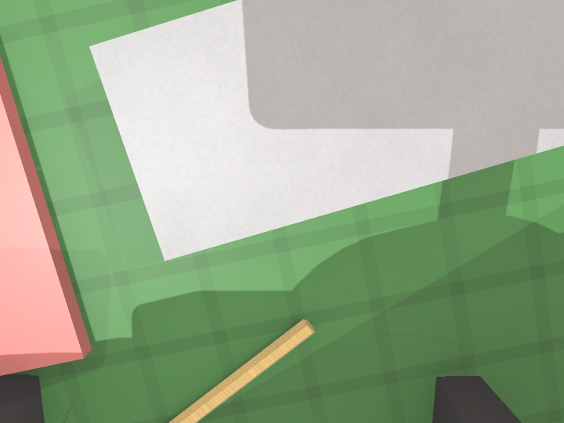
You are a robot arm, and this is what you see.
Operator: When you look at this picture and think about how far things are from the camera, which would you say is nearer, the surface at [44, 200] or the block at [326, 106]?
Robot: the block at [326, 106]
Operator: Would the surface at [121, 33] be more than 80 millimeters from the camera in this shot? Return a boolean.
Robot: true
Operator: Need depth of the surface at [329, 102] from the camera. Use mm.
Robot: 83 millimeters
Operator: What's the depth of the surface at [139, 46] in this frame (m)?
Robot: 0.081 meters
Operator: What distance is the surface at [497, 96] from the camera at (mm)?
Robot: 83 millimeters
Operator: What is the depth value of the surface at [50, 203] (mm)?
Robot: 107 millimeters
